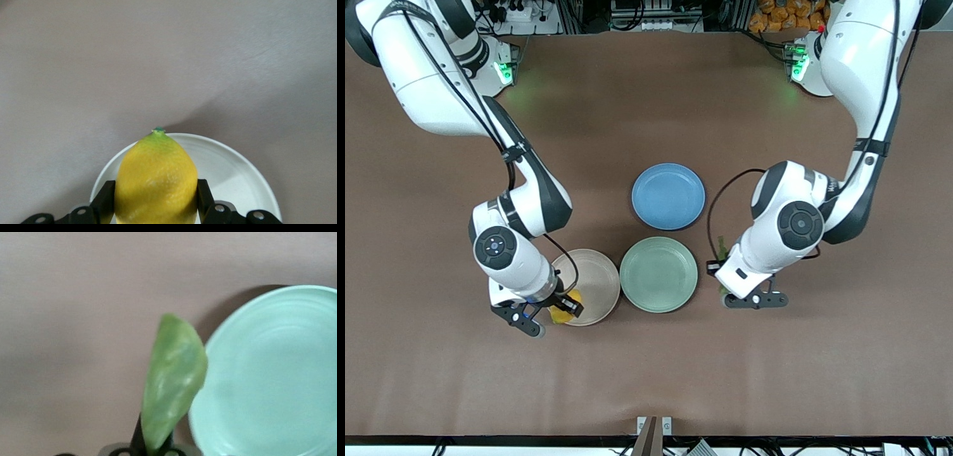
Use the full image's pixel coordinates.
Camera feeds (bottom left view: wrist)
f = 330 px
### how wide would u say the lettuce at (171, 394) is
roughly 0.021 m

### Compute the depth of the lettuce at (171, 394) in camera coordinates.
roughly 0.132 m

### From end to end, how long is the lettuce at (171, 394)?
roughly 0.050 m

